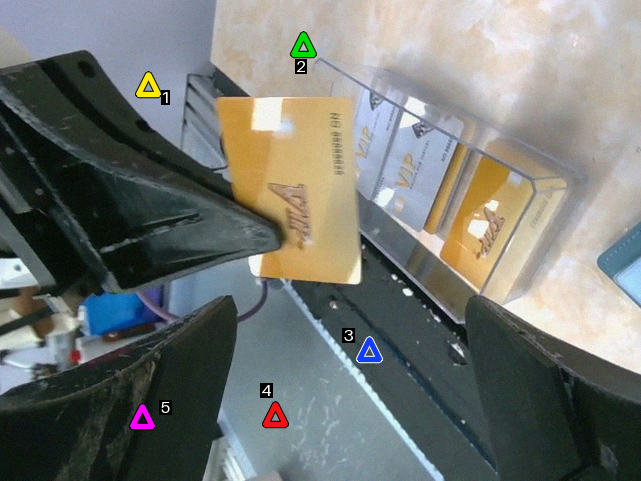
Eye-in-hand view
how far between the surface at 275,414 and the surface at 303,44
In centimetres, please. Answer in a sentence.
A straight line from the surface at 275,414 to the surface at 303,44 would be 45.4 cm long.

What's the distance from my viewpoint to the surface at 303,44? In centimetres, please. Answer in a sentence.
The distance between the lens and the surface at 303,44 is 43.6 cm.

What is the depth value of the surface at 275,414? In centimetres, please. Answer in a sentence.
Measured from the camera, the surface at 275,414 is 58.7 cm away.

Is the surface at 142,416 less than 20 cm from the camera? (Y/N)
Y.

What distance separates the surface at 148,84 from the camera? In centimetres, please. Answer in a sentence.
The distance between the lens and the surface at 148,84 is 66.5 cm.

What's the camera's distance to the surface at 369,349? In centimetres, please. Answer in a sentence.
The surface at 369,349 is at a depth of 40.6 cm.

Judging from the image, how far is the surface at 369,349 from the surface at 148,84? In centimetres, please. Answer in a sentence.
The 3D distance between the surface at 369,349 and the surface at 148,84 comes to 51.4 cm.

